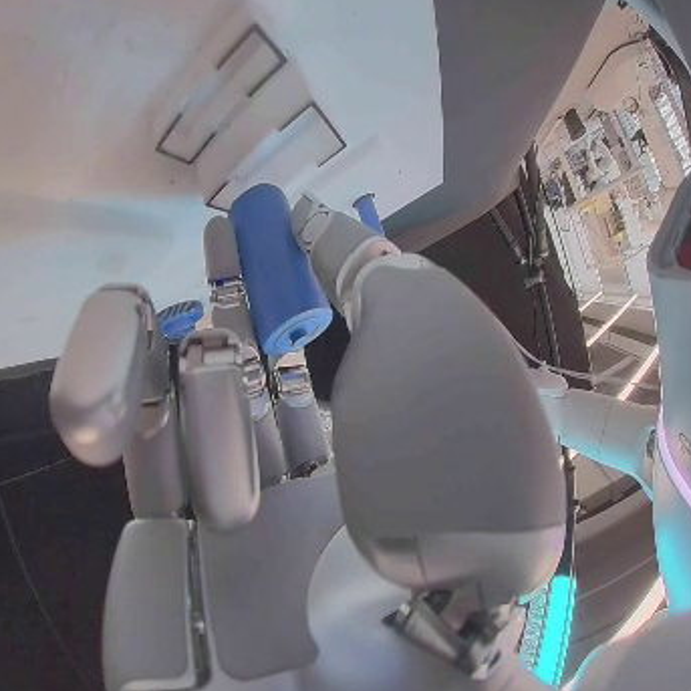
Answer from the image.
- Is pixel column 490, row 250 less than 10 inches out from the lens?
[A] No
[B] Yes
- A
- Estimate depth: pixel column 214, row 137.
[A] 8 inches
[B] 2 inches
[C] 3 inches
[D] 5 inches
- C
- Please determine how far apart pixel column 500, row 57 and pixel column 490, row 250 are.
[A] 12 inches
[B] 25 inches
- B
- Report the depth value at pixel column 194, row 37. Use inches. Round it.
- 2 inches
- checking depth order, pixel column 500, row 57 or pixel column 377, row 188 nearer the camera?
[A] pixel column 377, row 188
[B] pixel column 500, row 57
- B
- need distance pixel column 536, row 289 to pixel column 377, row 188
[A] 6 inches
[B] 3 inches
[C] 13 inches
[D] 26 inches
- D
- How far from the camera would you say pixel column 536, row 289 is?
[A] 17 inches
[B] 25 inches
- B
